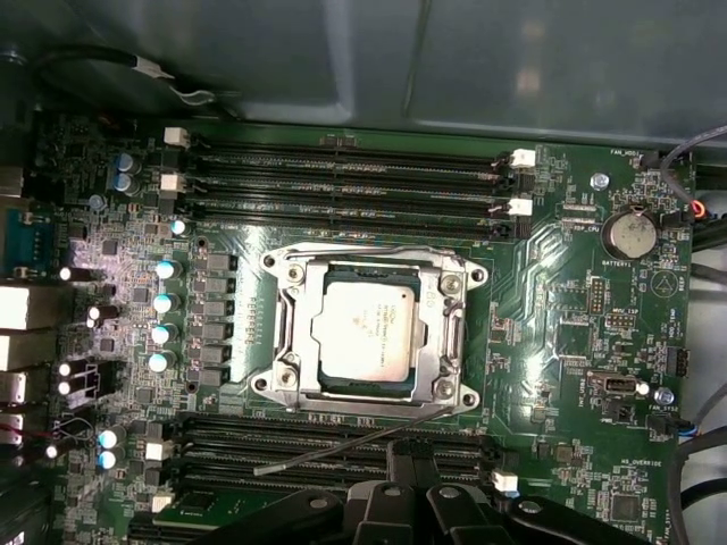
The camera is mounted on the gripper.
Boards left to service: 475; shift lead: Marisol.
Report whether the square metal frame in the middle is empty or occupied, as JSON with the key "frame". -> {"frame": "occupied"}
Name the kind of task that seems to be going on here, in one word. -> Assembly
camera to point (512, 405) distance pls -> 7.9 in
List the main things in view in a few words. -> Motherboard, processor, memory slots, coin battery, cables, gripper
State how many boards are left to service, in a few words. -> 475 boards
